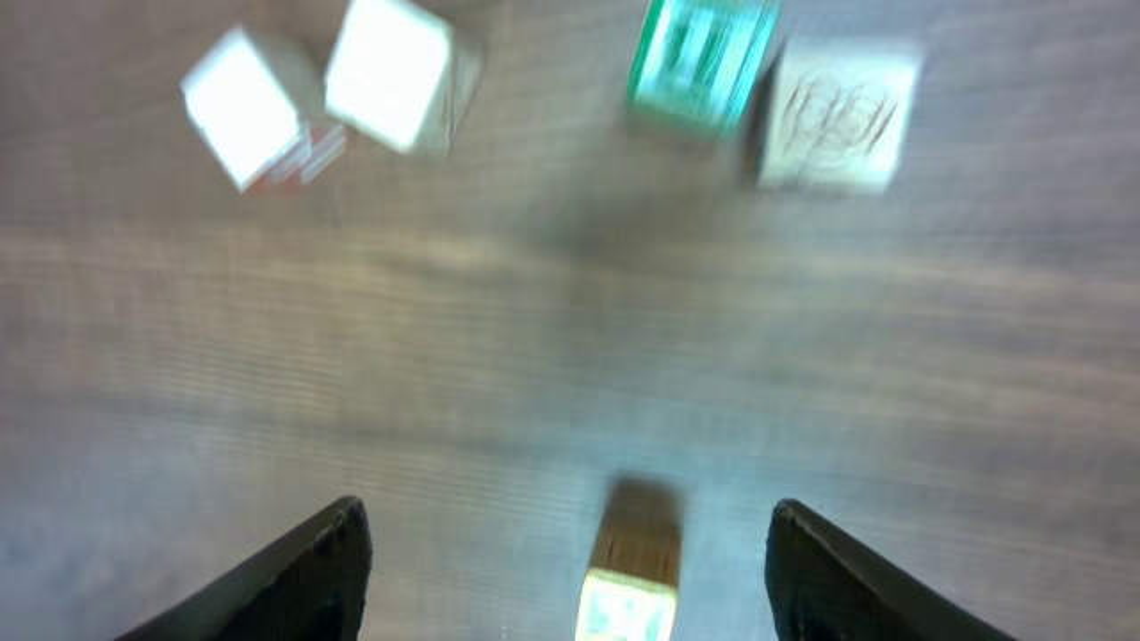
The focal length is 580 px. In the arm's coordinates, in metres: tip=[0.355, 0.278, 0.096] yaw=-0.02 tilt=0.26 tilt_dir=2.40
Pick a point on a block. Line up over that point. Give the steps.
Block: pixel (405, 68)
Spot straight below the gripper: (628, 347)
Error right in the picture: about -0.061 m
Error up in the picture: about 0.084 m
Picture right, in the arm's axes = (cos(yaw), sin(yaw)) = (cos(-0.02), sin(-0.02)) = (1.000, -0.020)
Picture up, in the arm's axes = (-sin(yaw), cos(yaw)) = (0.020, 1.000)
Move = error right * picture right + error up * picture up = -0.061 * (1.000, -0.020) + 0.084 * (0.020, 1.000) = (-0.059, 0.085) m
New position = tip + move = (0.355, 0.278) + (-0.059, 0.085) = (0.296, 0.363) m
Length of the move = sqrt((-0.059)^2 + 0.085^2) = 0.103 m
Lined up before moving (within 0.02 m)? 0.103 >= 0.02, so no
